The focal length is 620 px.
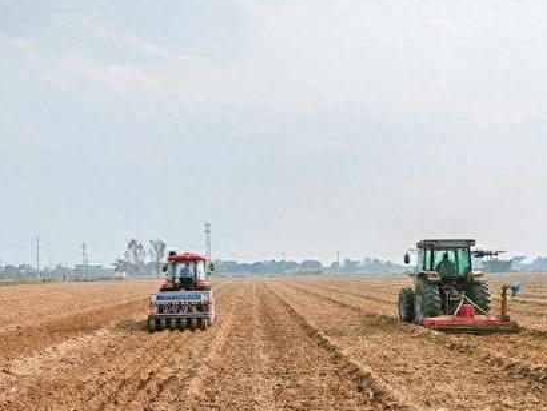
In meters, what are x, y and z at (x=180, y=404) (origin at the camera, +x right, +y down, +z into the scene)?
(-1.26, 2.72, 8.33)

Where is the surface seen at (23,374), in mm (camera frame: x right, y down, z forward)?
(-4499, 3042, 10951)

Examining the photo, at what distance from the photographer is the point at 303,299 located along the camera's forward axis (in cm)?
3433

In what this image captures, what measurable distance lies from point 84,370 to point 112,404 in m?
3.21

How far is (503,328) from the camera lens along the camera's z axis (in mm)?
15898

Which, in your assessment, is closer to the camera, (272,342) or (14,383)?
(14,383)

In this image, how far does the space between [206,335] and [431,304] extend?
6.09 meters

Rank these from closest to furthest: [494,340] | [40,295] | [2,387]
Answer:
[2,387] < [494,340] < [40,295]

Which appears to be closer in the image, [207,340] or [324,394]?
[324,394]

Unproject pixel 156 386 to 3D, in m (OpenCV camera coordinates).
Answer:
(-1.86, 2.88, 9.74)

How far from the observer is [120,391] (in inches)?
370

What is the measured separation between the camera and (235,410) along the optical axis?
26.7 feet

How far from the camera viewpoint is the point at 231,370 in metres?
11.2

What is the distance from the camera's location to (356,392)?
913 centimetres

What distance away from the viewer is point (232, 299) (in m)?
34.9

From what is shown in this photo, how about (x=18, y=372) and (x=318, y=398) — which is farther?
(x=18, y=372)

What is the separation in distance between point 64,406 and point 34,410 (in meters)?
0.40

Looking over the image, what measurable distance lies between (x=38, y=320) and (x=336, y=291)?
26.6 meters

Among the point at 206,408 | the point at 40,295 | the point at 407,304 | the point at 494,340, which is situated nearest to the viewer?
the point at 206,408

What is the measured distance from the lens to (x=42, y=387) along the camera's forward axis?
32.4ft

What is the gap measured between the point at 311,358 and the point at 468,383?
3652mm

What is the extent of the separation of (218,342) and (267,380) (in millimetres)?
4886

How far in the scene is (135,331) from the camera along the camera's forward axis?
704 inches
